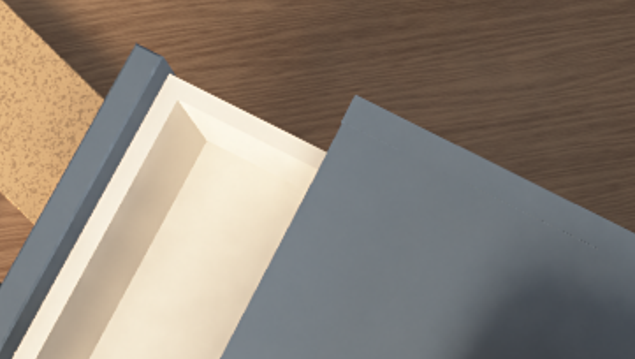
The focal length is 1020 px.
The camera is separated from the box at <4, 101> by 24.7 inches.
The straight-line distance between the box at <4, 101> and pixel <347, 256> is 13.0 inches.
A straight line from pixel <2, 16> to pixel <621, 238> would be 16.5 inches long.
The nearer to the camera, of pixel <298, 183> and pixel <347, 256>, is pixel <347, 256>.
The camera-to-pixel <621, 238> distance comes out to 14.6 inches.
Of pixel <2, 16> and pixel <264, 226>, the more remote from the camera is pixel <2, 16>.
